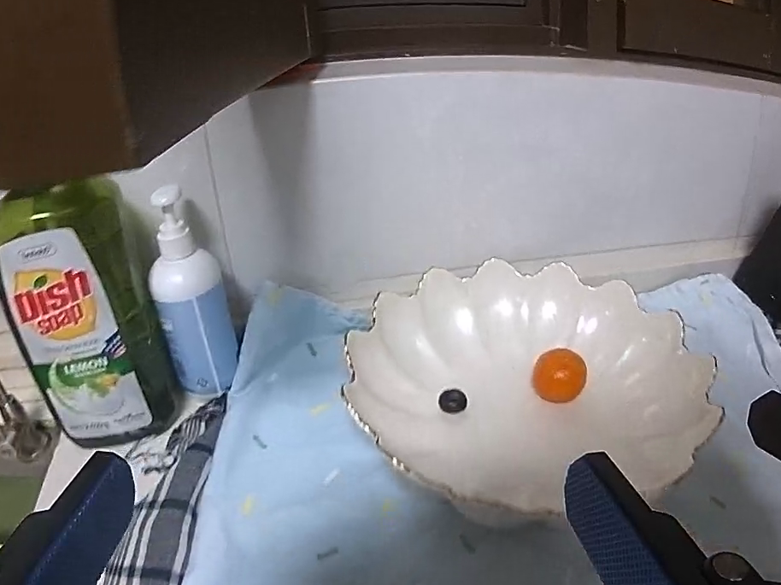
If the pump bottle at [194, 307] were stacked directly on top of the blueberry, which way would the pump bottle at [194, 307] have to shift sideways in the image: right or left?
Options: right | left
right
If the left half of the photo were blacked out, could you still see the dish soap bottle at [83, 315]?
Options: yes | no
no
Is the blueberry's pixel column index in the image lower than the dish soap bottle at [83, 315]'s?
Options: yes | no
no
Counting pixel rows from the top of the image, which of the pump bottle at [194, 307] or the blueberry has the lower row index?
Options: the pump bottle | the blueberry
the pump bottle
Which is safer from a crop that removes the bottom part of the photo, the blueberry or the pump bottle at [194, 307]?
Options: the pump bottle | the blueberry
the pump bottle
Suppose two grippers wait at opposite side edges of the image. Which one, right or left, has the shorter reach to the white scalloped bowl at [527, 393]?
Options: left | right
right
